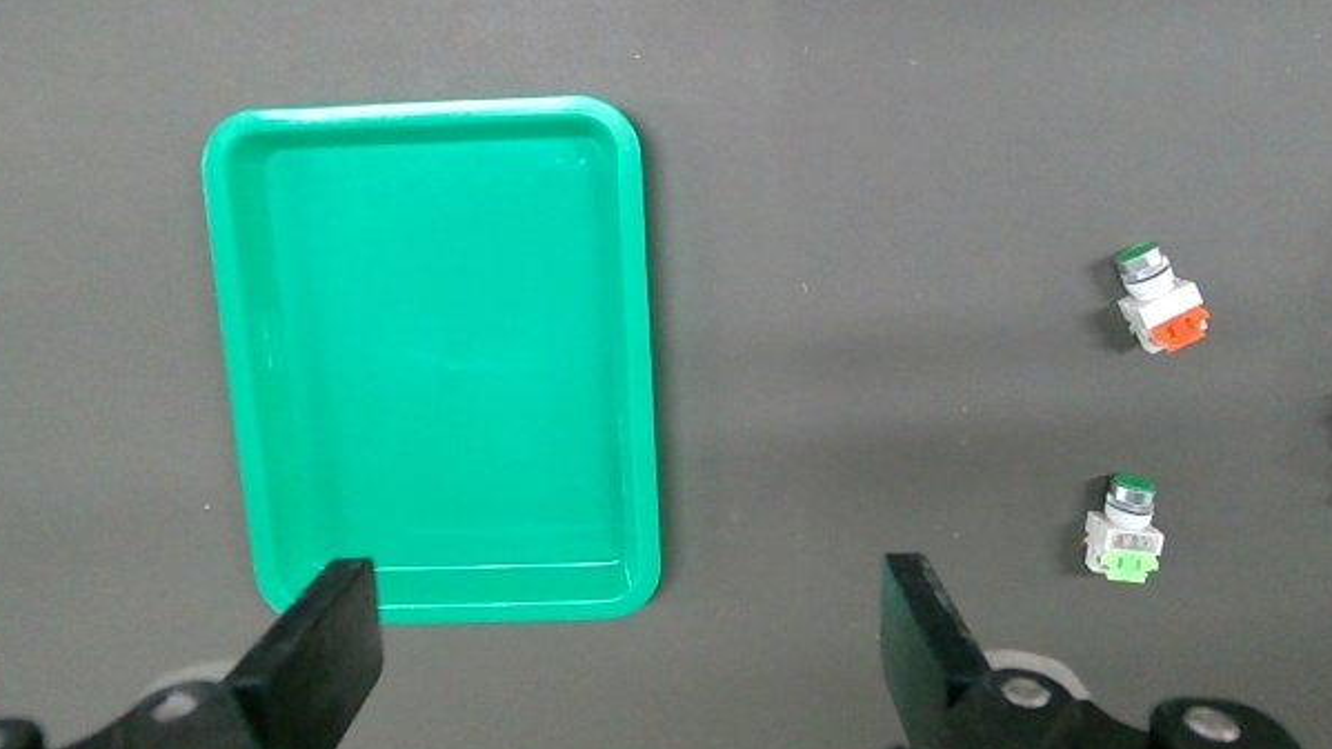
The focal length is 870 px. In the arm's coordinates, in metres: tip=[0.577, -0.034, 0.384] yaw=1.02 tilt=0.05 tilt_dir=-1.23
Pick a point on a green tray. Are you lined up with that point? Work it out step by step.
Green tray: pixel (430, 265)
Spot straight below the gripper: (691, 306)
Gap right in the image ≈ -0.166 m
Gap up in the image ≈ 0.029 m
Image right, in the arm's axes = (cos(yaw), sin(yaw)) = (cos(1.02), sin(1.02)) = (0.523, 0.852)
Image up, in the arm's axes = (-sin(yaw), cos(yaw)) = (-0.852, 0.523)
Move = gap right × image right + gap up × image up = -0.166 × (0.523, 0.852) + 0.029 × (-0.852, 0.523) = (-0.112, -0.126) m
Target = tip + move = (0.577, -0.034) + (-0.112, -0.126) = (0.465, -0.160) m
Length of the move = √((-0.112)² + (-0.126)²) = 0.169 m
Lined up (within 0.02 m)? 0.169 ≥ 0.02, so no
